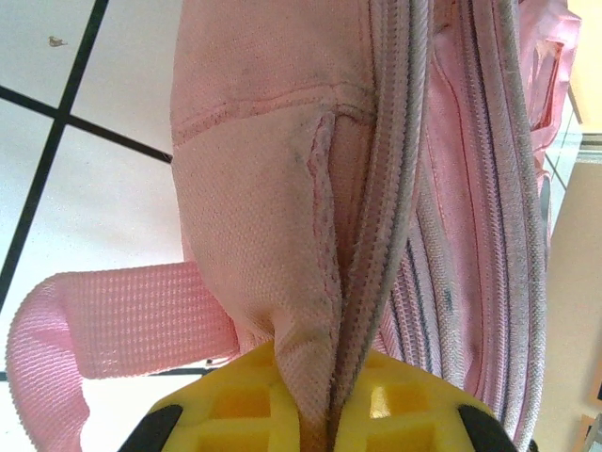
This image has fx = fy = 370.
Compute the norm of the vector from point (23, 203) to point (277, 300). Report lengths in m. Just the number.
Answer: 0.113
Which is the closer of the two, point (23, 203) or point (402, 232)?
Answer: point (402, 232)
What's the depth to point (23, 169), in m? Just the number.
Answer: 0.132
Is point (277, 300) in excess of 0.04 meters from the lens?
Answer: yes
